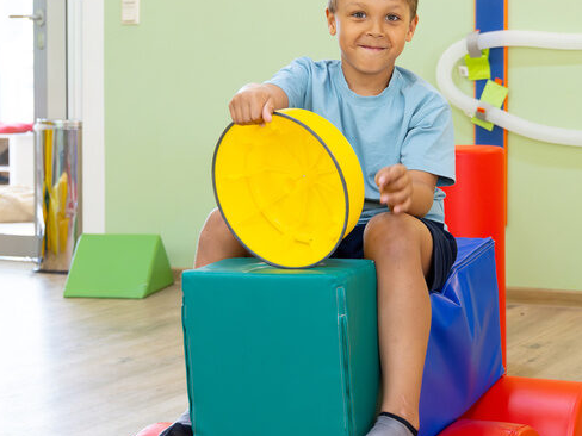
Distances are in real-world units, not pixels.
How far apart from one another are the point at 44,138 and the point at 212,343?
290cm

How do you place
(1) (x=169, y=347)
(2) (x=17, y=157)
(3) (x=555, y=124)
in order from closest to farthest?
1. (1) (x=169, y=347)
2. (3) (x=555, y=124)
3. (2) (x=17, y=157)

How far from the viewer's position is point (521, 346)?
280 cm

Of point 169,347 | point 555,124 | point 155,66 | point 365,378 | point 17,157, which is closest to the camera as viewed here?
point 365,378

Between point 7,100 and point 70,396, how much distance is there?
270 cm

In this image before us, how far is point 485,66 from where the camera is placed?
349cm

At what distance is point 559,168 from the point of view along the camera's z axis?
3.42 metres

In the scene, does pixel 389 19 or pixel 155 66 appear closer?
pixel 389 19

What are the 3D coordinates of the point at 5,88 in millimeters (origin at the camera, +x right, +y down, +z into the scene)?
(-1281, -581, 4717)

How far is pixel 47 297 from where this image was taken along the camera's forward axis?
3.65 meters

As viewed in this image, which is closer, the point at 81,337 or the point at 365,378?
the point at 365,378

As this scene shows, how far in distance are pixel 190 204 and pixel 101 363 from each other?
58.1 inches

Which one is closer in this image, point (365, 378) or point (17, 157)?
point (365, 378)

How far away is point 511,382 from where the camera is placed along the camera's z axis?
1.86 m

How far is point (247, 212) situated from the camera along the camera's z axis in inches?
60.7

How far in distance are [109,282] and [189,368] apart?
225 centimetres

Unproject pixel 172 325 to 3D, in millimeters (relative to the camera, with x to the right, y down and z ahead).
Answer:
(-357, 325, 3146)

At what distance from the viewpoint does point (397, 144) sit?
66.2 inches

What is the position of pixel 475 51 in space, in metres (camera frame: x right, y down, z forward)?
(0.61, -0.56, 3.47)

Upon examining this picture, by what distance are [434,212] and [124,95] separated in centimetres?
262

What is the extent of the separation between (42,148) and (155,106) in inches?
19.9

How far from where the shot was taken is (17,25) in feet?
15.2

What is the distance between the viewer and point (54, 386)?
2395 millimetres
